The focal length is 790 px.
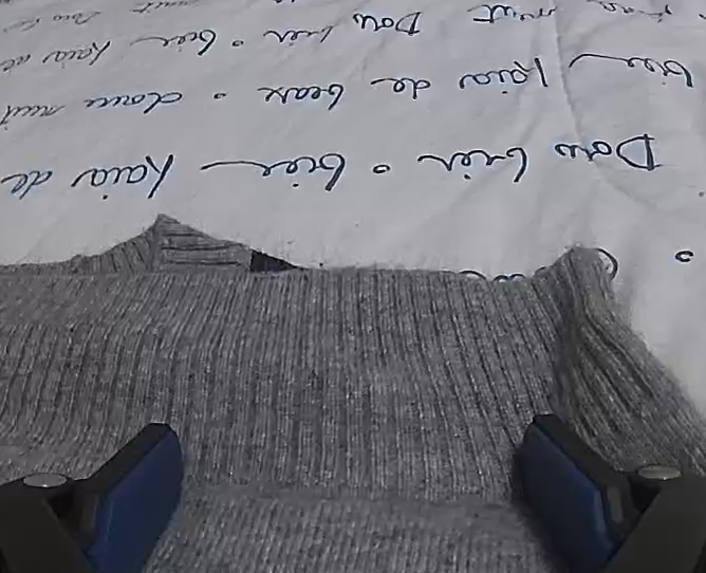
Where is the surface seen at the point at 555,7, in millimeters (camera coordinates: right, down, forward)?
(96, -132, 351)

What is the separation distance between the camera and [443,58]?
0.313 m

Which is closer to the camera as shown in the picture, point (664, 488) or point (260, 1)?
point (664, 488)

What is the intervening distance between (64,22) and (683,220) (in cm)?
37.6

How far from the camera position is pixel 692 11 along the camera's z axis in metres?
0.331

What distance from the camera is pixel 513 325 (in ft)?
0.570

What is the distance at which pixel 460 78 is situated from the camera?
0.295 m

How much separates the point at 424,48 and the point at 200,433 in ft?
0.735

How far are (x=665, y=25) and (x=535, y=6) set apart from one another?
0.214 feet

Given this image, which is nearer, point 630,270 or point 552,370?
point 552,370

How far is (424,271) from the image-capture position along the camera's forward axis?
0.656 feet

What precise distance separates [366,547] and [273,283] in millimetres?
84

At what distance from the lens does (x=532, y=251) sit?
200mm

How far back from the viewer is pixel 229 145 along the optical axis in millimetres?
273

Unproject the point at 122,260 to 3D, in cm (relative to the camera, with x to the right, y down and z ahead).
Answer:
(-6.4, -0.7, 21.4)

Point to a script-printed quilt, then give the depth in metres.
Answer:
(576, 97), 0.269 metres

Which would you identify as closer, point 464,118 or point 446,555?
point 446,555

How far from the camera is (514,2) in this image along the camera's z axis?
14.20 inches
